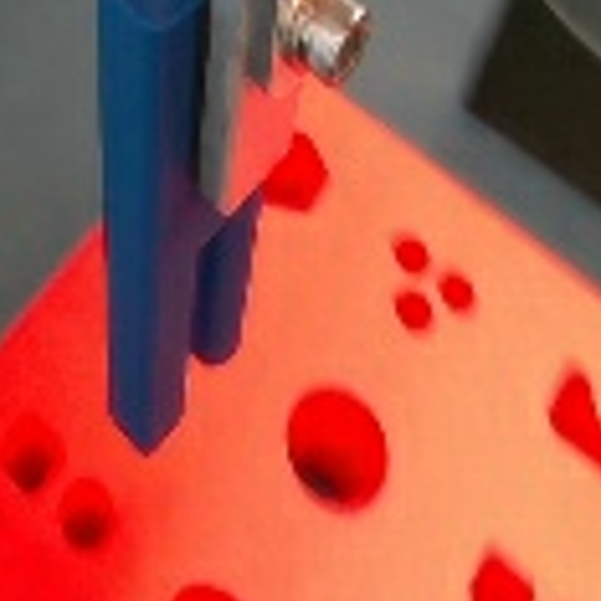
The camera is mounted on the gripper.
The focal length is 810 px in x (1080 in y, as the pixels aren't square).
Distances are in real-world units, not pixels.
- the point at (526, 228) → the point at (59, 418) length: 251 millimeters
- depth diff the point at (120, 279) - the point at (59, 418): -110 millimeters
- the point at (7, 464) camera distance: 260 millimeters
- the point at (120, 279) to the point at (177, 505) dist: 120 millimeters
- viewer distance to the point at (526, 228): 419 millimeters
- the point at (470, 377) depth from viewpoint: 310 millimeters
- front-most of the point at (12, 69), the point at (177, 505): The point at (177, 505)
